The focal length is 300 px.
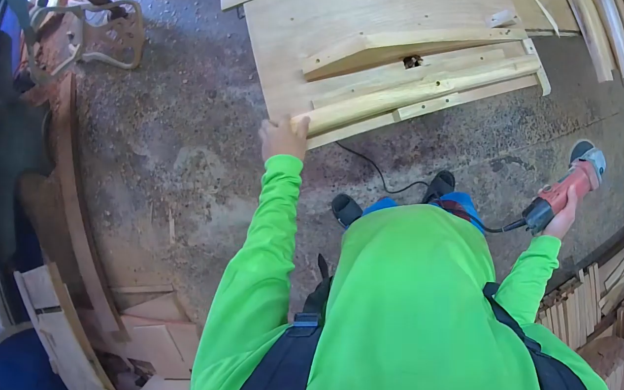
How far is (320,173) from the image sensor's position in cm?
144.0

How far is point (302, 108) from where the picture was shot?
2.165ft

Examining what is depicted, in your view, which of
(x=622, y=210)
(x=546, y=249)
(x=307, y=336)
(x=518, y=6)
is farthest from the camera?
(x=622, y=210)

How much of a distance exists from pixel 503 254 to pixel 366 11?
130.6 cm

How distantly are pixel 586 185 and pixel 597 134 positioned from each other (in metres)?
1.42

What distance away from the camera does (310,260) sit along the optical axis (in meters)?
1.48

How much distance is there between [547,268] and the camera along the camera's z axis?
0.41 m

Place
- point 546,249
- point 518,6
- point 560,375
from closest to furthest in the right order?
point 560,375 < point 546,249 < point 518,6

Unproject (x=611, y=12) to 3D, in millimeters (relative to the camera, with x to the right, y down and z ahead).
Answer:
(901, -565, 445)

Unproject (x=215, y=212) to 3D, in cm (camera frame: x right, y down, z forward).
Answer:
(-50.9, 9.3, 152.8)

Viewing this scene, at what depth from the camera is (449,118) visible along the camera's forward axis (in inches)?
53.28

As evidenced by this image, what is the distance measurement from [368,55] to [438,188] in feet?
3.13

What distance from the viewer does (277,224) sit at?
50.2 centimetres

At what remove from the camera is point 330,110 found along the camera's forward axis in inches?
24.32

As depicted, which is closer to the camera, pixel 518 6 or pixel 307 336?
pixel 307 336

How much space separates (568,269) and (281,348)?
1.83 m

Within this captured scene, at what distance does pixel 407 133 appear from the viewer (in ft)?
4.59

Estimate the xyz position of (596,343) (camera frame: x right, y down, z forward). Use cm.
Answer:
(167.6, 100.6, 107.3)

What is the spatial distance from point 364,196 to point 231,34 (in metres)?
1.13

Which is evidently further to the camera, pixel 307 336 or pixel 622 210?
pixel 622 210

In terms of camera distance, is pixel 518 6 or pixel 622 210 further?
pixel 622 210

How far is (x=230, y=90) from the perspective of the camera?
4.922ft

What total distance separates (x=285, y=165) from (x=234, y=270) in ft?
0.71
